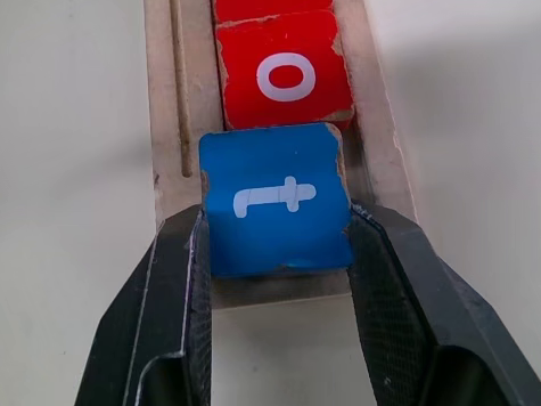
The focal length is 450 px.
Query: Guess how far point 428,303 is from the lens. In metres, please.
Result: Approximately 0.064 metres
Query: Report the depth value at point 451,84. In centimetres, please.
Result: Approximately 11.5 centimetres
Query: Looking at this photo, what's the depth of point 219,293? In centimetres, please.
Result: Approximately 10.1 centimetres
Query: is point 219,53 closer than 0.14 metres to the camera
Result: Yes
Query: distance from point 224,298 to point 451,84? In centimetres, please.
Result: Approximately 7.7 centimetres
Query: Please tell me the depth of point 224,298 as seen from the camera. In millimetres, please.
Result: Approximately 102 millimetres
